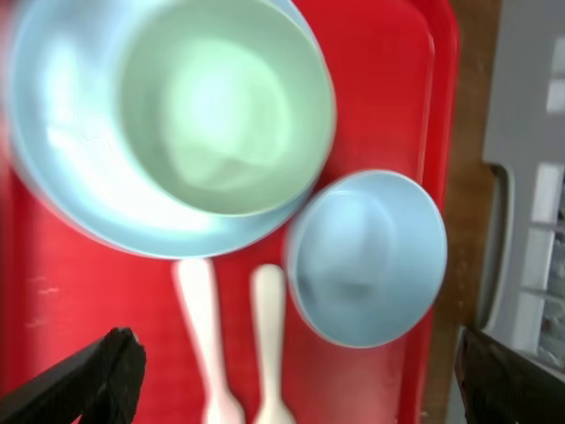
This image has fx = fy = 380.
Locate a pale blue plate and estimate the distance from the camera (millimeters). <66, 176>, 225 mm
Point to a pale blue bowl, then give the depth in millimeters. <367, 257>, 298 mm
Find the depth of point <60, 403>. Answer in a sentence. From the lens, point <60, 403> is about 67 mm away.
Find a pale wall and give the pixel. I don't see a pale wall.
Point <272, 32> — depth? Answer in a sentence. The estimated depth of point <272, 32> from the camera is 227 mm.
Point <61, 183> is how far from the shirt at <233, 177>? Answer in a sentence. This photo doesn't show any shirt.
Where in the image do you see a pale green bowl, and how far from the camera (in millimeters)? <219, 118>, 253 mm
